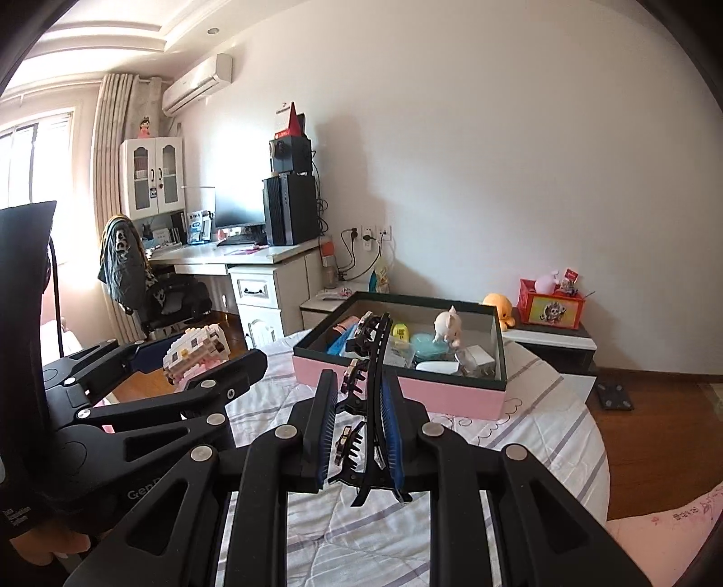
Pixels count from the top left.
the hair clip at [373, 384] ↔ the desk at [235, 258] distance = 1329 millimetres.
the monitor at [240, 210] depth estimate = 1609 millimetres.
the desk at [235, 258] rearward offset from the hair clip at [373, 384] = 1152 millimetres.
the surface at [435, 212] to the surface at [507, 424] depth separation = 1073 millimetres.
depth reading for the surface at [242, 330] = 2109 millimetres.
